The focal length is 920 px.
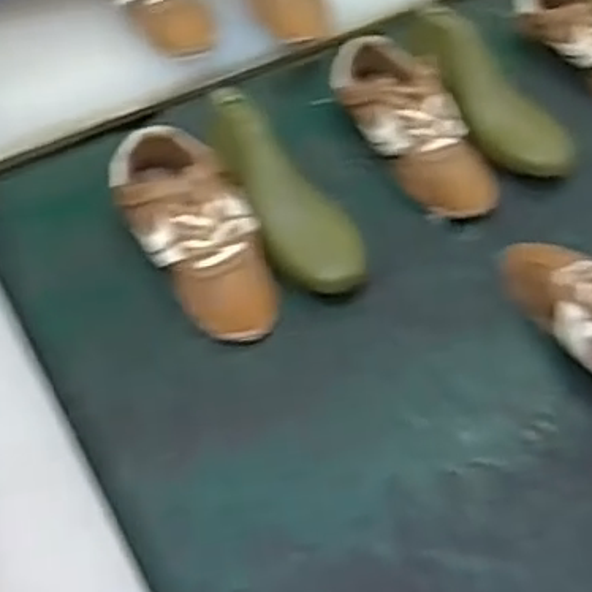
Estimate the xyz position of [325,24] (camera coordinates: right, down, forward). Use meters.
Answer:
(0.032, -0.296, 0.990)

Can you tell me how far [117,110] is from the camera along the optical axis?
982 millimetres

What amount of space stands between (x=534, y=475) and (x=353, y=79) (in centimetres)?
42.4

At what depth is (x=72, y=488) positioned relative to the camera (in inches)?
25.46

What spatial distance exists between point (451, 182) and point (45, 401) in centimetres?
41.3

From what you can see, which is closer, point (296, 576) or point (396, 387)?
point (296, 576)

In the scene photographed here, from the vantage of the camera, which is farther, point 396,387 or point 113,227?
point 113,227

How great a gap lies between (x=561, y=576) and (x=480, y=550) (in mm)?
57

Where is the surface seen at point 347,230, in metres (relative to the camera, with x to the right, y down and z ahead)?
(0.044, -0.056, 0.789)

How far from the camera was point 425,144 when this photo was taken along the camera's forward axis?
865 millimetres

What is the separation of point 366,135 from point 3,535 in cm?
48.9

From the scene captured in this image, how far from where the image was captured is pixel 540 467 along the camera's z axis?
0.697 metres

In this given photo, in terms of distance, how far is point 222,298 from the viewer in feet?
2.516

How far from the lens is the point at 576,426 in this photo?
2.355ft

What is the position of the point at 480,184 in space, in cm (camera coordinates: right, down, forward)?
(17.3, -10.5, 85.7)

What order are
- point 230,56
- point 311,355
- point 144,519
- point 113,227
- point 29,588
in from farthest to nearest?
point 230,56
point 113,227
point 311,355
point 144,519
point 29,588

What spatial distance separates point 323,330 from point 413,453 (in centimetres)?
13.8

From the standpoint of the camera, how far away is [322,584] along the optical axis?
0.642m

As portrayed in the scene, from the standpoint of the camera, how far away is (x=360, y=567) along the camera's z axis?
25.50 inches

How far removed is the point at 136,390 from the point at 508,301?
32.2 cm

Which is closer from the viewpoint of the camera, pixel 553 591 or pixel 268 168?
pixel 553 591

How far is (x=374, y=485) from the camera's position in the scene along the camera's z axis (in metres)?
0.686

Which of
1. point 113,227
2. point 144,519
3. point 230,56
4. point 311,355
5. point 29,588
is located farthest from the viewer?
point 230,56
